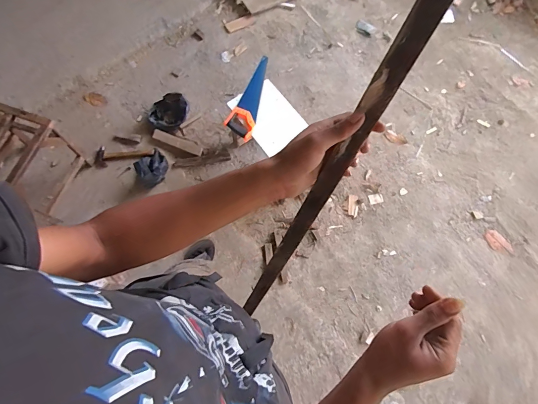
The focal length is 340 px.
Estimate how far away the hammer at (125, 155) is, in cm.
158.9
